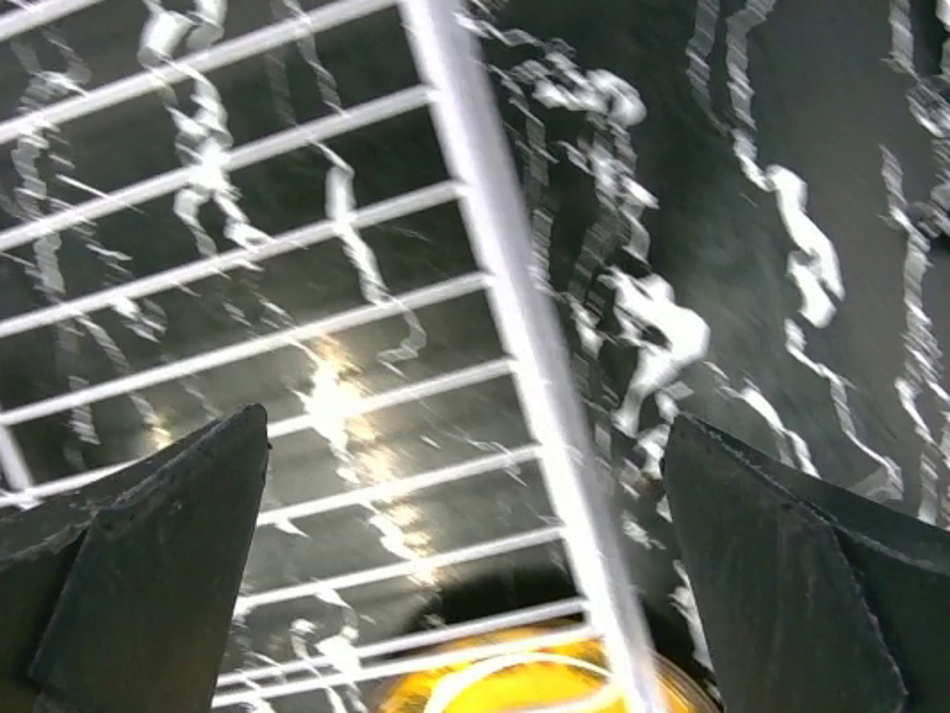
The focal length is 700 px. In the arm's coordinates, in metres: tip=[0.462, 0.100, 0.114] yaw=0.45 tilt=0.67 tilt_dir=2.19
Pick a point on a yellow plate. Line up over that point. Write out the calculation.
Yellow plate: at (564, 671)
Going straight down, the gripper lands at: (498, 333)
Offset right in the picture ≈ 0.027 m
Offset up in the picture ≈ -0.139 m
Picture right, in the arm's axes = (cos(yaw), sin(yaw)) = (cos(0.45), sin(0.45)) = (0.900, 0.435)
Picture up, in the arm's axes = (-sin(yaw), cos(yaw)) = (-0.435, 0.900)
Move = offset right × picture right + offset up × picture up = 0.027 × (0.900, 0.435) + (-0.139) × (-0.435, 0.900) = (0.085, -0.113) m
Target = tip + move = (0.462, 0.100) + (0.085, -0.113) = (0.547, -0.013) m
Length of the move = √(0.085² + (-0.113)²) = 0.141 m
Lined up before the move (within 0.02 m)? 0.141 ≥ 0.02, so no
